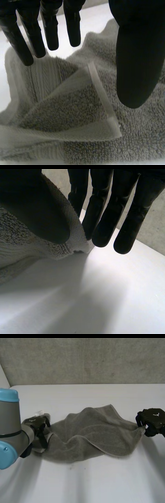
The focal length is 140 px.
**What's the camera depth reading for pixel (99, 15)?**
About 22.1 inches.

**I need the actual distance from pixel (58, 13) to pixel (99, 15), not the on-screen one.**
Somewhere around 7.8 inches.

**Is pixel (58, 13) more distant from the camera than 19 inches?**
yes

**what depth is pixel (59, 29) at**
20.2 inches, roughly.

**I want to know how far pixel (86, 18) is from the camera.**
I'd say 21.9 inches.

